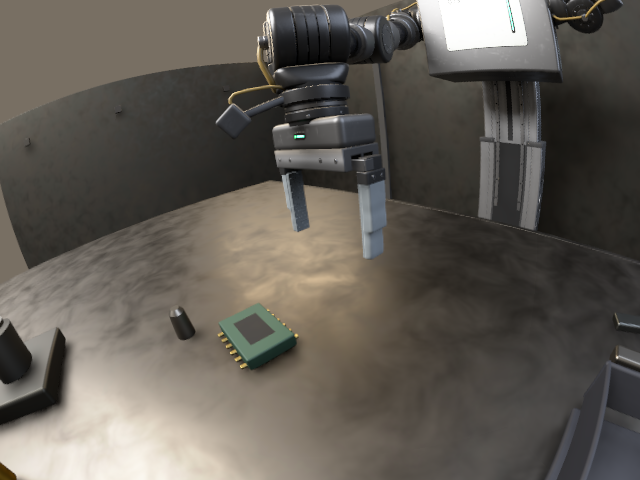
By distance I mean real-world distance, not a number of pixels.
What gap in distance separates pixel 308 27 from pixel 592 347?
384 mm

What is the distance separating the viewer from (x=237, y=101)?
1608 mm

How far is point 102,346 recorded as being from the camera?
9.48 inches

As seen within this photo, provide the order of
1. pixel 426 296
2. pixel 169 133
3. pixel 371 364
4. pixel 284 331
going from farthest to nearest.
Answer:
pixel 169 133 > pixel 426 296 > pixel 284 331 > pixel 371 364

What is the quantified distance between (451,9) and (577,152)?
0.711 meters

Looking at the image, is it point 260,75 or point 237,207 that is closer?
point 237,207

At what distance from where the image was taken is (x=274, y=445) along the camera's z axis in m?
0.147

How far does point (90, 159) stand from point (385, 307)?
1687mm

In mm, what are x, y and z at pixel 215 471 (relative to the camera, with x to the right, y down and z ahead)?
(-68, 151, 126)

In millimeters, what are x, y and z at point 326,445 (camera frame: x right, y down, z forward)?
(4, 133, 145)

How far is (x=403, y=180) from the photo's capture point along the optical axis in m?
1.414

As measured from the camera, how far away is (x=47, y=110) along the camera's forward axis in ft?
2.835

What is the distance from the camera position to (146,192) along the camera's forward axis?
1.401m

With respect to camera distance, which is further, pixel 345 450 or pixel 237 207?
pixel 237 207

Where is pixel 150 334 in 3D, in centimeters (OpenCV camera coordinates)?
(-19.5, 10.9, 26.3)

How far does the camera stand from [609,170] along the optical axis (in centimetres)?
58.4

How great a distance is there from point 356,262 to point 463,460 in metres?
0.277

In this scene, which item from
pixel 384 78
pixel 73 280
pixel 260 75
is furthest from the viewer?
pixel 260 75

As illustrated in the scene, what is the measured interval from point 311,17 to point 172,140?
1567 mm

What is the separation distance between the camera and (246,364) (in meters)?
0.216

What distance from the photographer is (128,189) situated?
132.4 cm

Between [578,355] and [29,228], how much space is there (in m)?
2.049

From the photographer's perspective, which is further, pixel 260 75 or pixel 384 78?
pixel 260 75
